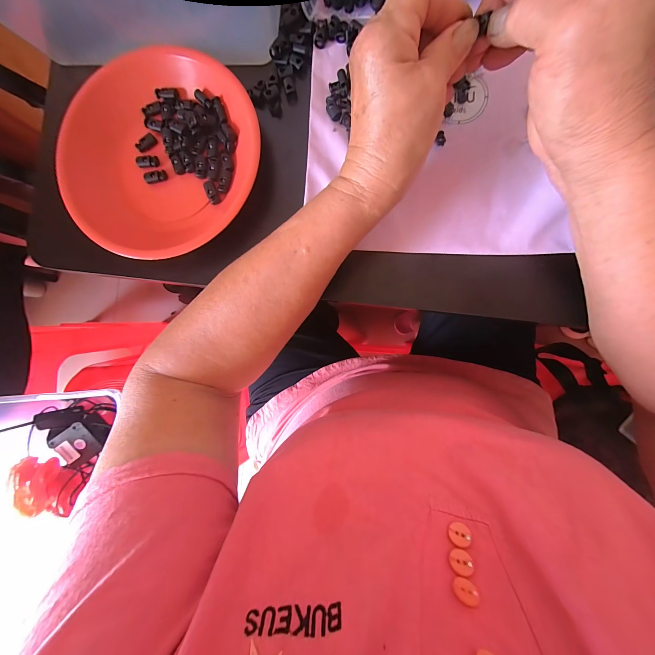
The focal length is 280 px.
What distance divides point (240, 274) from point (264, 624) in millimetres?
198

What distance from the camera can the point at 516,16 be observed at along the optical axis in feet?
0.498

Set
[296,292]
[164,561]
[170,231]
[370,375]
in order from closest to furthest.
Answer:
[164,561], [296,292], [170,231], [370,375]

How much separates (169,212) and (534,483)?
0.370 meters

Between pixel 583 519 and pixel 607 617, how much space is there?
0.044 meters

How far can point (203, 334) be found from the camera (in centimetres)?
21.5

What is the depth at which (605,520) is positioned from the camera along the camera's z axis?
0.503 feet

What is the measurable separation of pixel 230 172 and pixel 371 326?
0.720 meters

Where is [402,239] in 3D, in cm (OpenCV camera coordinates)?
(6.9, -8.1, 25.4)

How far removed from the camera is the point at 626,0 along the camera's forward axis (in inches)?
4.77

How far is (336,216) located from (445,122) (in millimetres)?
162

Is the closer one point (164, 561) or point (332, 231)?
point (164, 561)

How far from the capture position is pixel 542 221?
0.239 m

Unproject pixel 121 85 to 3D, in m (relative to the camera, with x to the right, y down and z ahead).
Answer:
(-0.199, -0.234, 0.267)

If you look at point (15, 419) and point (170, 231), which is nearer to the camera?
point (170, 231)

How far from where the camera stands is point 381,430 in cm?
20.7

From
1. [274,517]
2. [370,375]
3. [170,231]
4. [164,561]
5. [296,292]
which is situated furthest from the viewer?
[370,375]

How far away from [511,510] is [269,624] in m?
0.139

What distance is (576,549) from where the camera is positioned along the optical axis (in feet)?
0.453

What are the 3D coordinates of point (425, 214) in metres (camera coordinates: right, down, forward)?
(0.090, -0.104, 0.254)

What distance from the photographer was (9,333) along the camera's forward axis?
0.586 m

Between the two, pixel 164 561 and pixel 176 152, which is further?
pixel 176 152

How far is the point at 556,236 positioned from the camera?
23.6 centimetres
